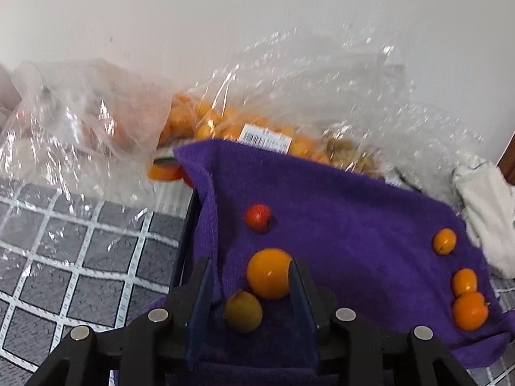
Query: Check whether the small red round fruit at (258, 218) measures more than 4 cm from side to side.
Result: nope
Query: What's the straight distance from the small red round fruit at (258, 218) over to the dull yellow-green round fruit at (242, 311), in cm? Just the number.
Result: 8.1
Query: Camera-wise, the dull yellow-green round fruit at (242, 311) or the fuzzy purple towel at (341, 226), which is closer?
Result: dull yellow-green round fruit
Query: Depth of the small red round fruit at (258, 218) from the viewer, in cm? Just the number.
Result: 20.8
